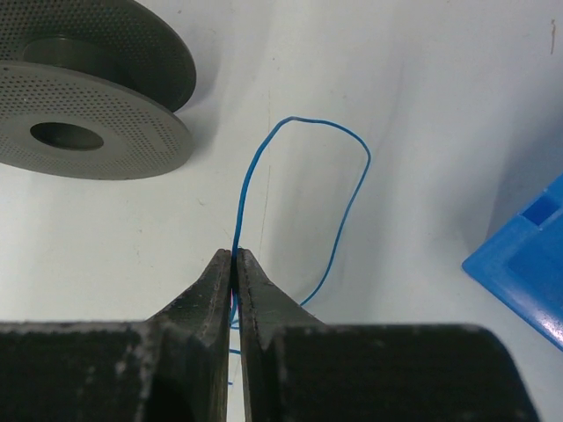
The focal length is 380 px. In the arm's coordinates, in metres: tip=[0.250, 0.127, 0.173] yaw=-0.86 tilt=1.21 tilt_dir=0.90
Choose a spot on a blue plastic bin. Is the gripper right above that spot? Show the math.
Blue plastic bin: pixel (538, 264)
Where the gripper would land: (331, 287)
Gap right in the image ~ 0.129 m
Gap up in the image ~ 0.009 m
Image right, in the arm's axes = (cos(yaw), sin(yaw)) = (cos(-0.86), sin(-0.86)) = (0.652, -0.758)
Image up, in the arm's axes = (-sin(yaw), cos(yaw)) = (0.758, 0.652)
Move = gap right * image right + gap up * image up = 0.129 * (0.652, -0.758) + 0.009 * (0.758, 0.652) = (0.091, -0.092) m
Target = tip + move = (0.250, 0.127) + (0.091, -0.092) = (0.341, 0.035) m
Length of the move = sqrt(0.091**2 + (-0.092)**2) = 0.129 m
Lined up (within 0.02 m)? 0.129 >= 0.02, so no
